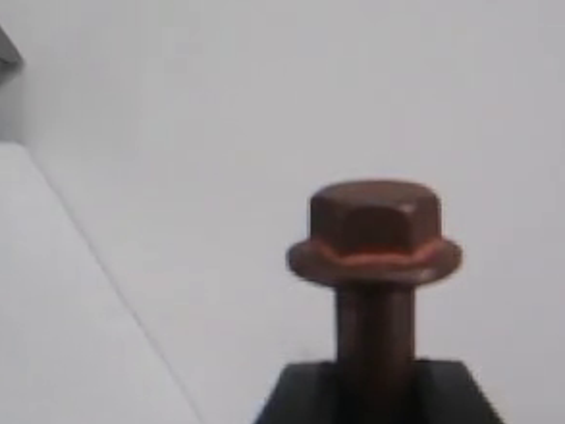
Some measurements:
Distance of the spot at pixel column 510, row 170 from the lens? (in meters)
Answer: ~0.726 m
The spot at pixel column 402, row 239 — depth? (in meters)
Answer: ~0.102 m
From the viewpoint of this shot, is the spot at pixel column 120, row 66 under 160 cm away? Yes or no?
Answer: Yes
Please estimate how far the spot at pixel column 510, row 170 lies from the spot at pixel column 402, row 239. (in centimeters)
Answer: ~64.6 cm
